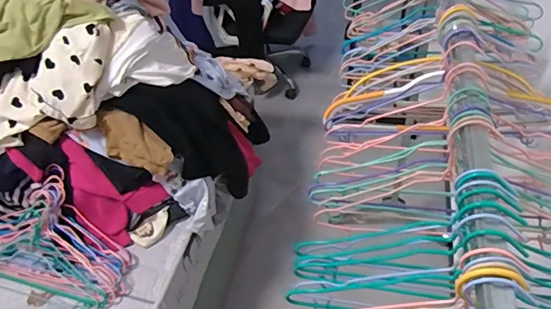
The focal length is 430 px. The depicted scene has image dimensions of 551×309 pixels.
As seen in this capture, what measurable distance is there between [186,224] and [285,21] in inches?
53.17

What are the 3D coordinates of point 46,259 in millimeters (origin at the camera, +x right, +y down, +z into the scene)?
(-603, 278, 1153)

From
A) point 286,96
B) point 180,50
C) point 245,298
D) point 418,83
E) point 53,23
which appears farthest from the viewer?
point 286,96

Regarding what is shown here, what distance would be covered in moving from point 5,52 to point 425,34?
0.959 metres

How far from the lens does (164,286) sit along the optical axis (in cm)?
108.4

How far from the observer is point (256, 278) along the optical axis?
1571 millimetres

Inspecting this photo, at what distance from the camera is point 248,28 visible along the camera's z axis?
2.090 meters

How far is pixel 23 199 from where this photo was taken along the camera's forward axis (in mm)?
1220

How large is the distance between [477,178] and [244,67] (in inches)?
48.86

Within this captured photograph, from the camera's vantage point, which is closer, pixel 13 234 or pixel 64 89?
pixel 64 89

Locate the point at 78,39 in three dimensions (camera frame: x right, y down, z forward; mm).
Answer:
(-458, -266, 1028)

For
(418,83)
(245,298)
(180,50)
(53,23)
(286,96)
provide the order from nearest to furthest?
(418,83) → (53,23) → (180,50) → (245,298) → (286,96)

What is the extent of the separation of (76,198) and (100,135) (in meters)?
0.181

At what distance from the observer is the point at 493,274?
35.1cm

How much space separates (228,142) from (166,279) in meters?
0.421

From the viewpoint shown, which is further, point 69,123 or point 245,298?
point 245,298

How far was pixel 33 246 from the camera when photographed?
3.769 ft

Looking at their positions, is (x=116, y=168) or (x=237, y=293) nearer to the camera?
(x=116, y=168)

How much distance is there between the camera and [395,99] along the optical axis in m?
0.736

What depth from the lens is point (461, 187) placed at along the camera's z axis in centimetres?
43.1

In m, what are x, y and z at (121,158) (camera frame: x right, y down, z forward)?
(-0.393, 0.011, 1.119)

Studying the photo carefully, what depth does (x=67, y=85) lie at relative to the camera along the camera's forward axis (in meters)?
1.043

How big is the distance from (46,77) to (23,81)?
7.2 centimetres
